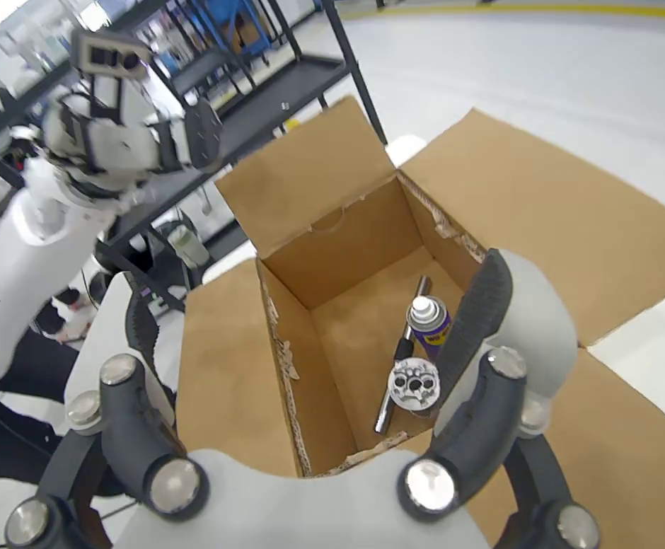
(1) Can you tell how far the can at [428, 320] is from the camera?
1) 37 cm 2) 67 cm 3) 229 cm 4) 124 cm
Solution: 1) 37 cm
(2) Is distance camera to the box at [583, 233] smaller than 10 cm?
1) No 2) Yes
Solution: 1) No
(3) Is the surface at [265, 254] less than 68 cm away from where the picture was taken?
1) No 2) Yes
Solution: 2) Yes
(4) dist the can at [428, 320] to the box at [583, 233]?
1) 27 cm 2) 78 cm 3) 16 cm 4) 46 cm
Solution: 3) 16 cm
